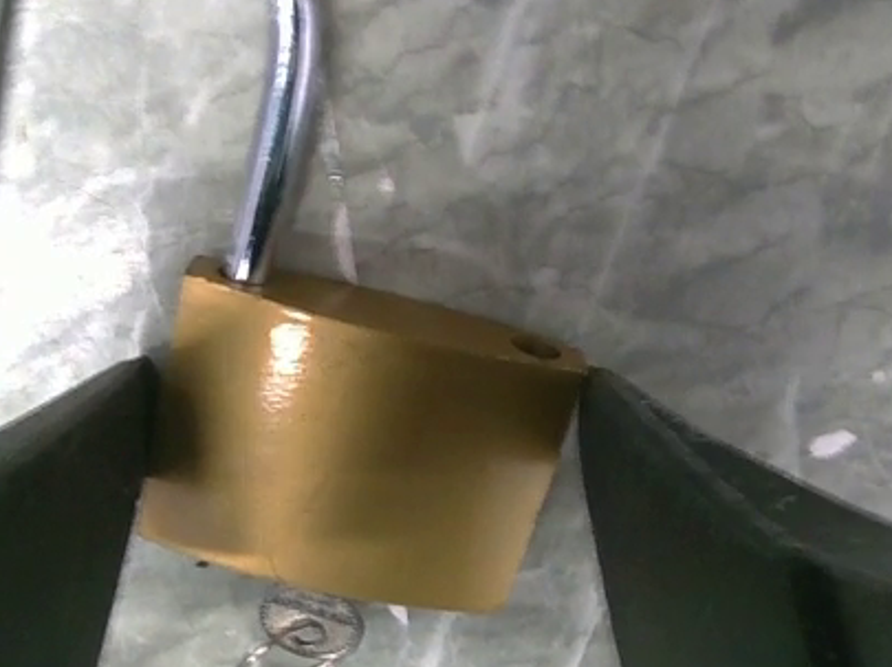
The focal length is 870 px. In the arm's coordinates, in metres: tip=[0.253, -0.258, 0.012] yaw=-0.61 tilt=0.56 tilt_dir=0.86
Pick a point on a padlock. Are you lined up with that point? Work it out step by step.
Padlock: at (362, 439)
Where the gripper would land: (366, 383)
Error right in the image ≈ -0.001 m
Error up in the image ≈ 0.000 m
Image right, in the arm's axes = (cos(yaw), sin(yaw)) = (cos(-0.61), sin(-0.61)) = (0.820, -0.573)
Image up, in the arm's axes = (-sin(yaw), cos(yaw)) = (0.573, 0.820)
Move = error right × image right + error up × image up = -0.001 × (0.820, -0.573) + 0.000 × (0.573, 0.820) = (-0.001, 0.001) m
Target = tip + move = (0.253, -0.258) + (-0.001, 0.001) = (0.252, -0.257) m
Length of the move = √((-0.001)² + 0.001²) = 0.001 m
Lined up (within 0.02 m)? 0.001 < 0.02, so yes
